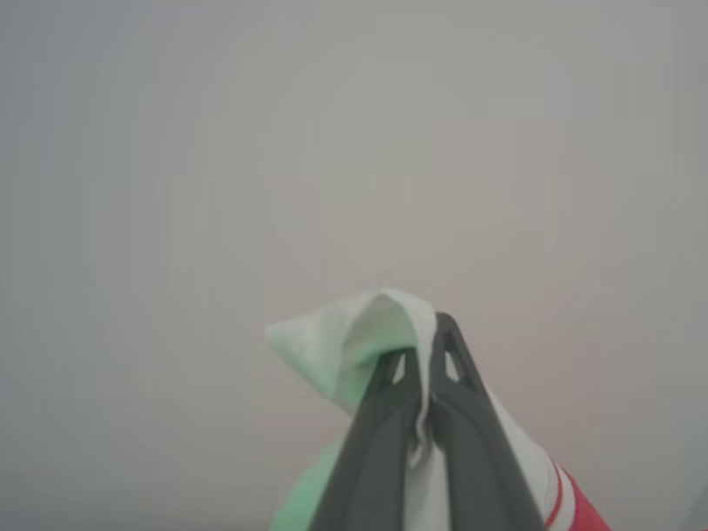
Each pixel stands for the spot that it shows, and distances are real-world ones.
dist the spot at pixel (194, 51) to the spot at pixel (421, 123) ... 0.154 meters
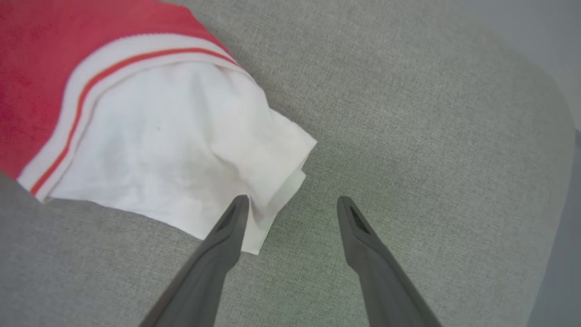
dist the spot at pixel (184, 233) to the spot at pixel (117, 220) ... 0.046 meters
